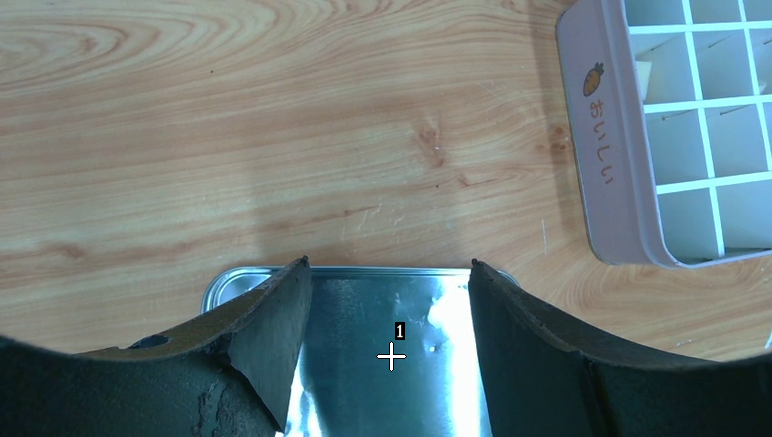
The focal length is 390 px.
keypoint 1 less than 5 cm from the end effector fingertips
Nope.
